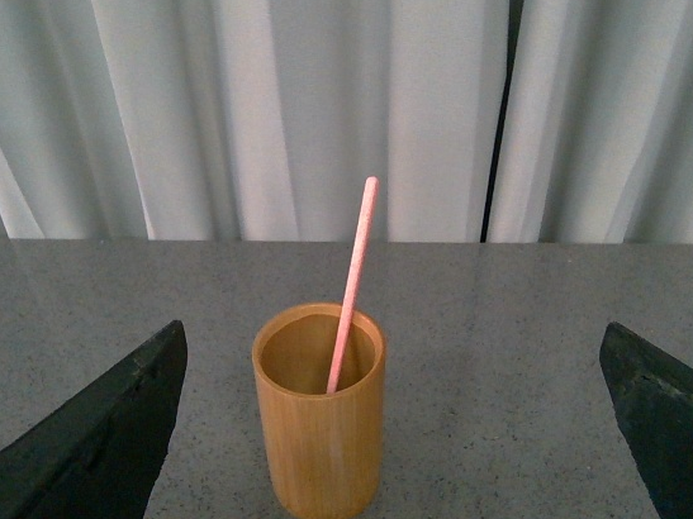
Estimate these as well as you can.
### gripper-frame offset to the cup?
Left by 2.1cm, down by 18.1cm and forward by 11.2cm.

